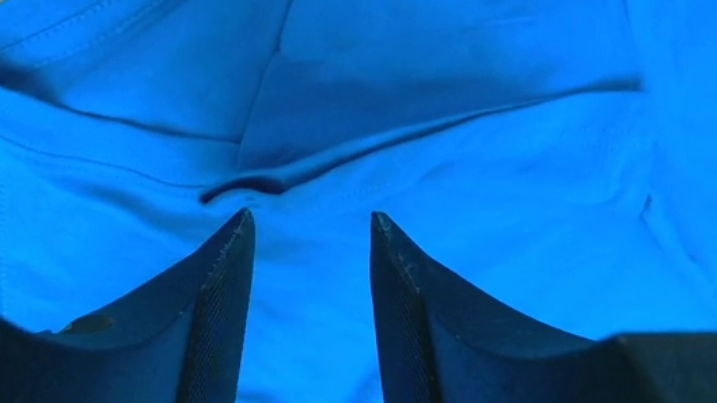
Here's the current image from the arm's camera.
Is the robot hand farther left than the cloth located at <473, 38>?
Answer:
yes
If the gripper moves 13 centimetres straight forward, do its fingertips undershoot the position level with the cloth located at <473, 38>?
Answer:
no
